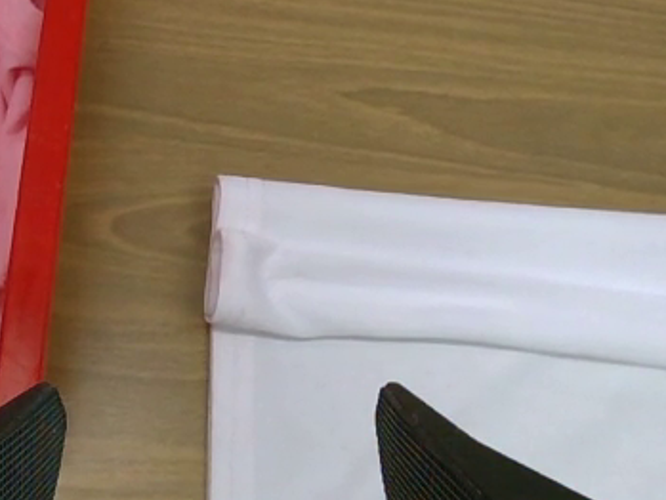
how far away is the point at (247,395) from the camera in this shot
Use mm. Roughly 303mm.
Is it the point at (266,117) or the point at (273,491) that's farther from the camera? The point at (266,117) is the farther one.
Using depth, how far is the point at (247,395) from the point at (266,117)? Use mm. roughly 130mm
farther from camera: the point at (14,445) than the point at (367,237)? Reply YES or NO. NO.
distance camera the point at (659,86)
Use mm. Roughly 422mm from the viewpoint.
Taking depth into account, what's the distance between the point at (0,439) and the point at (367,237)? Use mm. roughly 243mm
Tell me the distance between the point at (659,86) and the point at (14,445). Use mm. I get 398mm.
